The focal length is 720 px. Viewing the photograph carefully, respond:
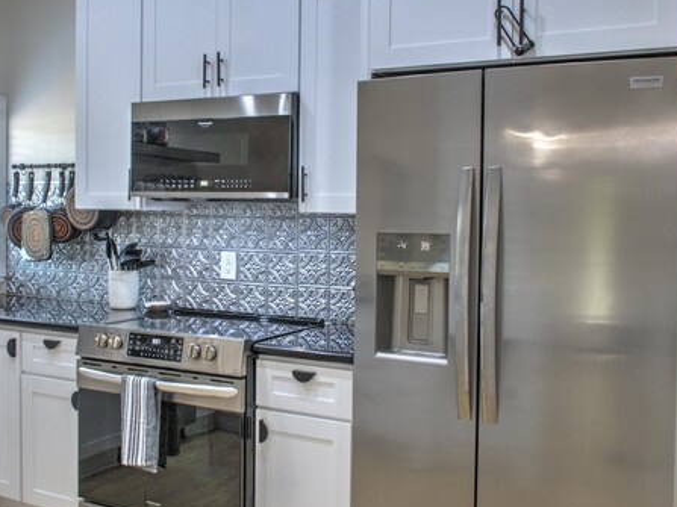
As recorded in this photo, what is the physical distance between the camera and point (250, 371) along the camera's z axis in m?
2.54

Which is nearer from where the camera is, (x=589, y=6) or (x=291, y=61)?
(x=589, y=6)

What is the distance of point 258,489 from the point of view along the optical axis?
2562mm

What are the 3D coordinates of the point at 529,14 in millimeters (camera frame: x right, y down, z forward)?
(555, -699, 2127)

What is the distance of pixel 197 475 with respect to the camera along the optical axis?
8.48 ft

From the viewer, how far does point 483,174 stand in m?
2.08

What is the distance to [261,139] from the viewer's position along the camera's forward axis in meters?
2.77

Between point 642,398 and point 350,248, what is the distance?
4.48ft

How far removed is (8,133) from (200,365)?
7.02 feet

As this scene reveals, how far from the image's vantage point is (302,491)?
2.49 metres

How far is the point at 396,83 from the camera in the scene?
219 cm

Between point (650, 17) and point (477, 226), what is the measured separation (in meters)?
0.72

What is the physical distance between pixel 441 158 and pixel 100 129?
177 cm

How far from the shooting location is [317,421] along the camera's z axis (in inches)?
96.8

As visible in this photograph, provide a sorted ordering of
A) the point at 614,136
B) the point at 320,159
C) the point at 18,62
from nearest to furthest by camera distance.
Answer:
the point at 614,136 < the point at 320,159 < the point at 18,62

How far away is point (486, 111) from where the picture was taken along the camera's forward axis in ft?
6.80

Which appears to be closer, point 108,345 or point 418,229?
point 418,229

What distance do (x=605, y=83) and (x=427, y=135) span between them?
492 mm

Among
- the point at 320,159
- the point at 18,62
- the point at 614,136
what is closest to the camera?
the point at 614,136

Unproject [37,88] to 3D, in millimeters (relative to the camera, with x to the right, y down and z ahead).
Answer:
(-1623, -889, 3755)

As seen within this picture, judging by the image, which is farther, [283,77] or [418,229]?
[283,77]

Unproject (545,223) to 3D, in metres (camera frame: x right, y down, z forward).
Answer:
(0.56, -0.08, 2.01)

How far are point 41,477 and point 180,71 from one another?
72.9 inches
